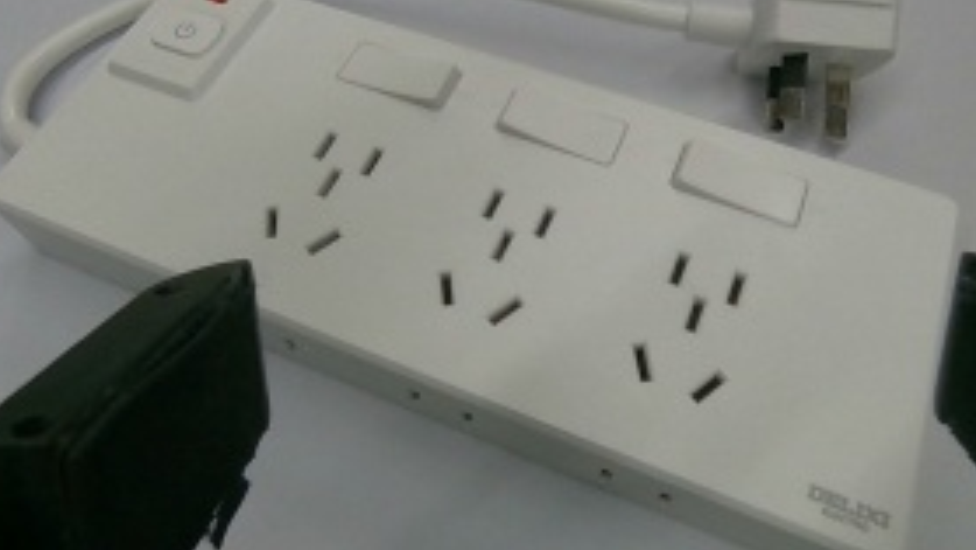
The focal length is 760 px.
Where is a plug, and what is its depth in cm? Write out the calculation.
Location: (823, 36)
Endpoints: (740, 49), (875, 66)
Apparent size = √((875 - 740)² + (66 - 49)²) = 136 px
Physical size ≈ 3.6 cm
Depth = focal length × physical size / apparent size = 760 × 3.6 / 136 = 20.1 cm
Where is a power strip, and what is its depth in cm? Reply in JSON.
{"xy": [620, 285], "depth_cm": 16.3}
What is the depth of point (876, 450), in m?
0.145
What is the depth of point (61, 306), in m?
0.190
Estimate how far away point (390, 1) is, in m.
0.240
